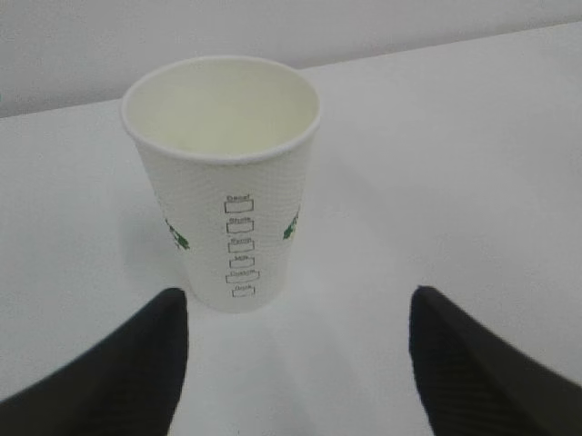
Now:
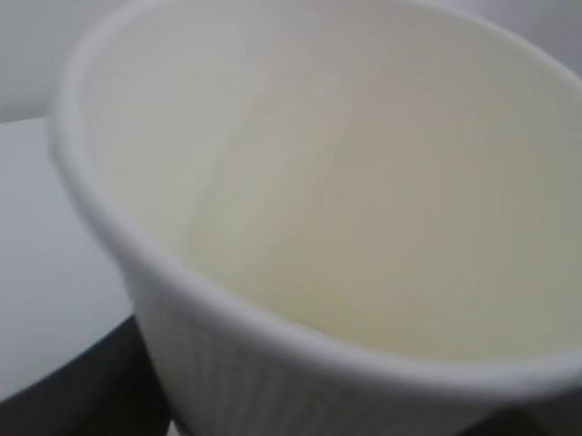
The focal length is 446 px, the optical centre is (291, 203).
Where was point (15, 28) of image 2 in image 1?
[265, 16]
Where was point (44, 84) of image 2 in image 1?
[278, 54]
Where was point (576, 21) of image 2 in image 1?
out of view
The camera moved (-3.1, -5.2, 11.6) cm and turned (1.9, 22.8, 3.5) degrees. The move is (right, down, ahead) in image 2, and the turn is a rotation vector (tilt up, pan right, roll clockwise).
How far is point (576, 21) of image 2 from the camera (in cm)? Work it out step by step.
In image 1: out of view, so can't triangulate
Depth: about 57.8 cm
